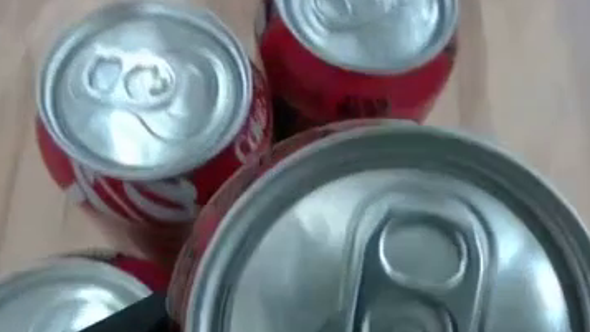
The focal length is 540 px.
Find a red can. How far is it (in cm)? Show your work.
Location: (152, 96)
Endpoints: (71, 199), (222, 25)
Size in pixels = √((222 - 71)² + (199 - 25)²) = 230 px
True size ≈ 6.2 cm
Depth = focal length × true size / size in pixels = 540 × 6.2 / 230 = 14.6 cm
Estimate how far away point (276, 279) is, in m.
0.07
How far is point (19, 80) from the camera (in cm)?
27.3
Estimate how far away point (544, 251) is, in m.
0.08
